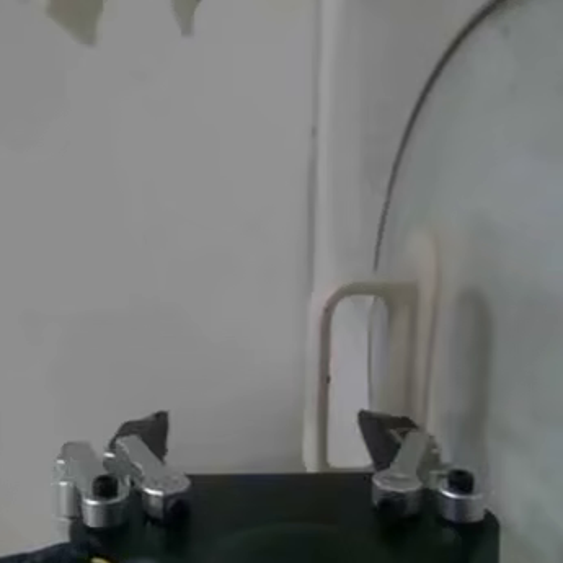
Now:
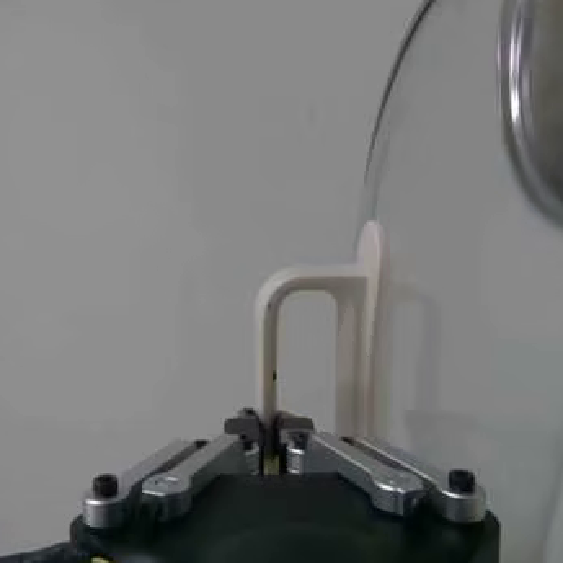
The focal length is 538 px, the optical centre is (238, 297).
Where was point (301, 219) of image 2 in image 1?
[30, 106]
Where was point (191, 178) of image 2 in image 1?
out of view
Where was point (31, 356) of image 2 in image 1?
out of view
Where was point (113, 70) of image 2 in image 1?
out of view
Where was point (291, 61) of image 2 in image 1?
out of view
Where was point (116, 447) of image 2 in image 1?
out of view
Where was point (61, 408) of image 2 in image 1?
out of view
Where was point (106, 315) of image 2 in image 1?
out of view
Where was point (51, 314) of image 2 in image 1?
out of view
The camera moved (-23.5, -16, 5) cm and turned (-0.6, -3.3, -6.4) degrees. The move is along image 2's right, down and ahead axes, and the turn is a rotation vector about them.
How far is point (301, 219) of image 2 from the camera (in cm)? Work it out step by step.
In image 1: (30, 106)
Lens distortion: small
Corrected for the turn = (30, 106) rotated by (0.6, 3.3, 6.4) degrees = (86, 83)
Disparity in x = 86 - 301 = -215 px
Pixels from centre = 86 - 238 = -152 px
Depth = (focal length * move right - pixels from centre * move ahead) / disparity = (538 * (-23.5) - (-152) * 5) / (-215) = (-12643 - (-760)) / (-215) = -11883 / (-215) = 55.3 cm
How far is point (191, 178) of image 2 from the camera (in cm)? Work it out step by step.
In image 1: out of view, so can't triangulate
Estimated depth: about 54.0 cm
